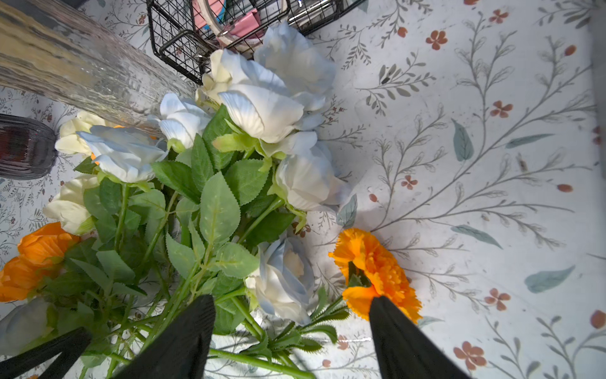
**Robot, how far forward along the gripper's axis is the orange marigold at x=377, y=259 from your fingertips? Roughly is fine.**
6 cm.

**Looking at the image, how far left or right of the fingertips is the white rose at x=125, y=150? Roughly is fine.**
16 cm left.

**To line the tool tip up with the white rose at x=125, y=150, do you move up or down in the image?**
Up.

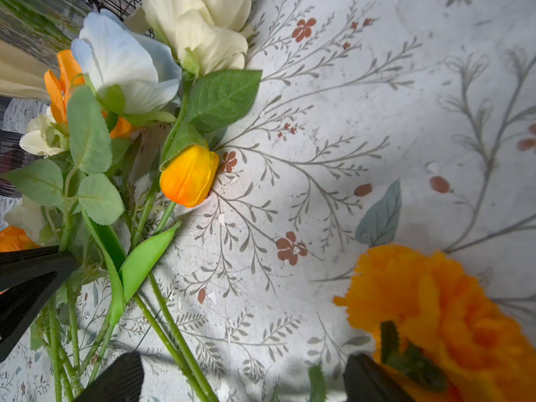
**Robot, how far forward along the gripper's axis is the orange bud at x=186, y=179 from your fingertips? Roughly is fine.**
11 cm.

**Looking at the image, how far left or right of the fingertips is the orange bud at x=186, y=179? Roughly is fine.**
4 cm left.

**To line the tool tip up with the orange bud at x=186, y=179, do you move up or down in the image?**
Up.

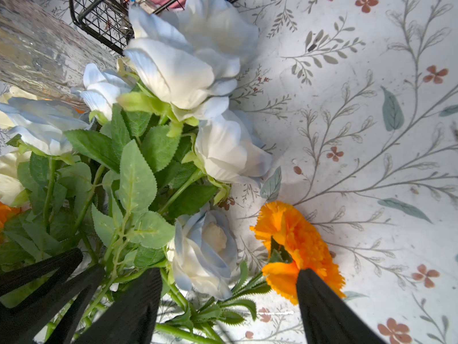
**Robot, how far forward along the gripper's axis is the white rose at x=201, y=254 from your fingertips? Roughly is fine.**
4 cm.

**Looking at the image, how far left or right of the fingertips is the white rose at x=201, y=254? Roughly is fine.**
2 cm left.

